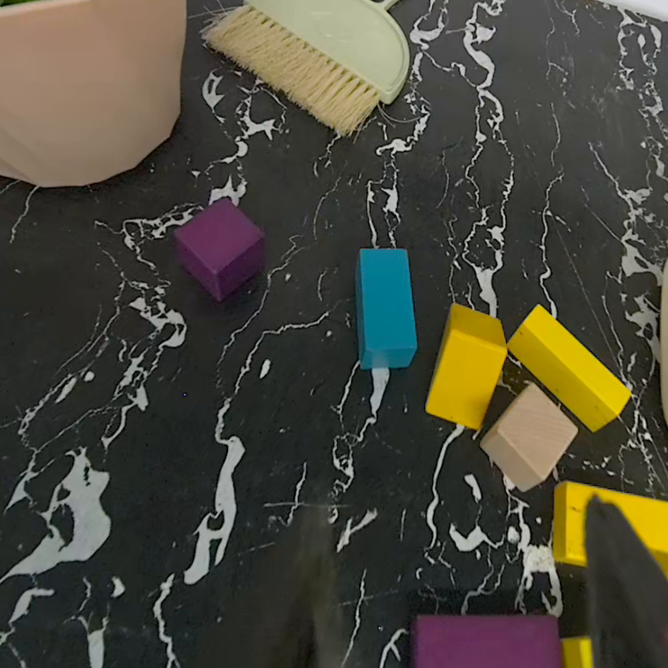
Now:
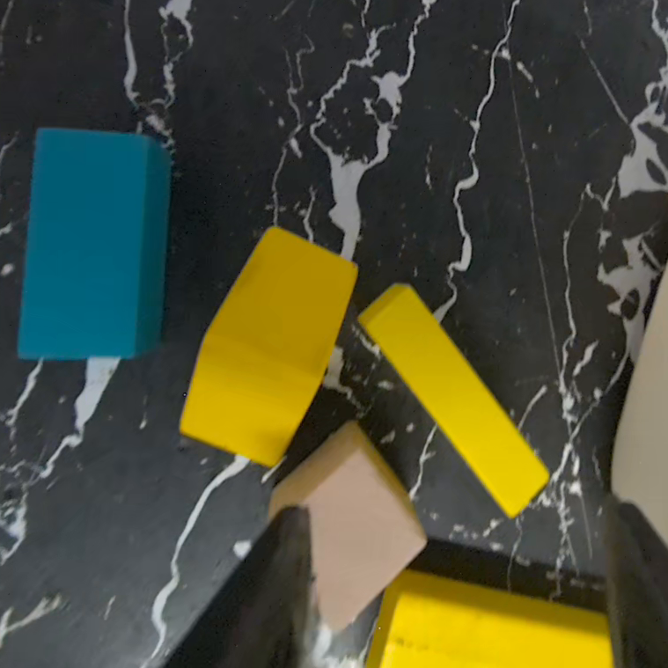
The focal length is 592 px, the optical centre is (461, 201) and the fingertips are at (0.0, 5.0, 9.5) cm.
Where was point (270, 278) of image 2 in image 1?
[461, 326]
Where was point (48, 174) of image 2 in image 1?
[367, 268]
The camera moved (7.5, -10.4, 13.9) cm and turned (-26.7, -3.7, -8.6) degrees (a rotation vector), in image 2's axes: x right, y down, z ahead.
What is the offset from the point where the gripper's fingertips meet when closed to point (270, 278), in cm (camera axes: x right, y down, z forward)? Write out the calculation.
In image 1: (461, 326)
Lens distortion: small
Without the rotation = (461, 326) rotated by (26.7, 3.7, 8.6) degrees = (502, 47)
Disparity in x = 502 - 270 = 232 px
Pixels from centre = 502 - 461 = 41 px
Depth = (focal length * move right - pixels from centre * move ahead) / disparity = (592 * 7.5 - 41 * 13.9) / 232 = (4440 - 569.9) / 232 = 3870.1 / 232 = 16.7 cm
Right of the camera ≈ -5.4 cm
Down from the camera ≈ 2.0 cm
Offset = (right, down, depth) - fingertips = (-5.4, 2.0, 16.7) - (0.0, 5.0, 9.5) = (-5.4, -3.0, 7.2) cm
Between the fingers? no
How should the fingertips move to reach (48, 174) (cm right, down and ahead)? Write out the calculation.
In image 1: (367, 268)
Lens distortion: small
Without the rotation = (367, 268) rotated by (26.7, 3.7, 8.6) degrees = (414, -29)
Disparity in x = 414 - 48 = 366 px
Pixels from centre = 414 - 461 = -47 px
Depth = (focal length * move right - pixels from centre * move ahead) / disparity = (592 * 7.5 - (-47) * 13.9) / 366 = (4440 - (-653.3)) / 366 = 5093.3 / 366 = 13.9 cm
Right of the camera = (x - centre x) * depth / focal length = (48 - 461) * 13.9 / 592 = -9.7 cm
Down from the camera = (y - centre y) * depth / focal length = (174 - 201) * 13.9 / 592 = -0.6 cm
Offset = (right, down, depth) - fingertips = (-9.7, -0.6, 13.9) - (0.0, 5.0, 9.5) = (-9.7, -5.6, 4.4) cm
Between the fingers? no
